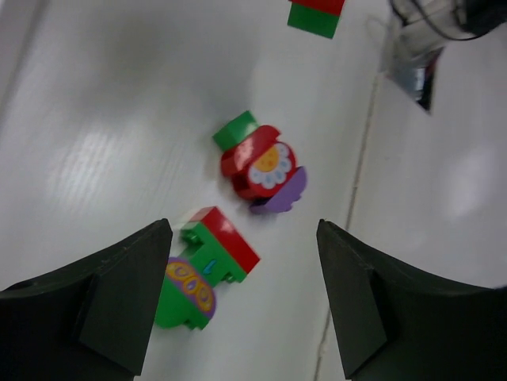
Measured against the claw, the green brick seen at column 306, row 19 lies right.
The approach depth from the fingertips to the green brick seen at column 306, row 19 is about 11.8 cm.
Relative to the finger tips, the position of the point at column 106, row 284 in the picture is lower.
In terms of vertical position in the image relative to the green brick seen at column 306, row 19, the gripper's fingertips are further down.
